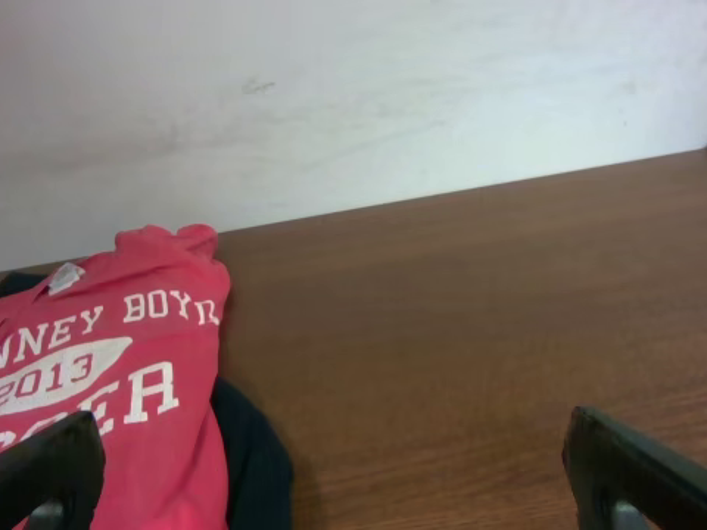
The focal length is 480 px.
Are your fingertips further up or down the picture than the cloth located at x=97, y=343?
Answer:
down
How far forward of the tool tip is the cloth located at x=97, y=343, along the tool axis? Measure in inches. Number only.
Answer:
10.4
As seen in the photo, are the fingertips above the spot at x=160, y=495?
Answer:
yes
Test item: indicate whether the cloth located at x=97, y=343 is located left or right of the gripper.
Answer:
left
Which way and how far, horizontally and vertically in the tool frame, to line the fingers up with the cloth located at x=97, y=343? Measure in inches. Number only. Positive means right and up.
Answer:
[-8.1, -6.6]
